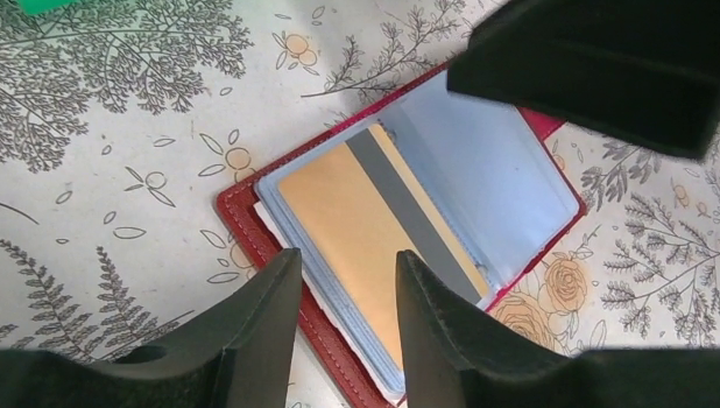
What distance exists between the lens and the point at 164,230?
0.578 ft

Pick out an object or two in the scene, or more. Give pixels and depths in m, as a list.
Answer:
- gold card (343, 222): 0.193 m

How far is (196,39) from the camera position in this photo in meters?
0.20

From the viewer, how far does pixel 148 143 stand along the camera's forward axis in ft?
0.59

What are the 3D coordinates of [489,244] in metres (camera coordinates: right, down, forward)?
(0.058, 0.018, 0.224)

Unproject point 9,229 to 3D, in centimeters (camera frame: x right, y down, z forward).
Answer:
(-11.1, 0.8, 15.7)

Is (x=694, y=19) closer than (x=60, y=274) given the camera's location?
Yes

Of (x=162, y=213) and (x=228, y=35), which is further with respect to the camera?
(x=228, y=35)

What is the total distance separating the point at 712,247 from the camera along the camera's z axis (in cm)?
30.4

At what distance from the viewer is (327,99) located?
8.57 inches

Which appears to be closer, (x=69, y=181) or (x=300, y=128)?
(x=69, y=181)

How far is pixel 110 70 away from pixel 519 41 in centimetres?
14.4

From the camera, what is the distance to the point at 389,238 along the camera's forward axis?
0.654 ft

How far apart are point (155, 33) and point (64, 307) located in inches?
4.19

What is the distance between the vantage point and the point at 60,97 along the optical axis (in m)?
0.17

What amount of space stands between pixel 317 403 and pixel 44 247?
0.349ft

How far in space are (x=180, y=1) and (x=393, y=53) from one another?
98 mm

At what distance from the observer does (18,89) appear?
0.550 ft
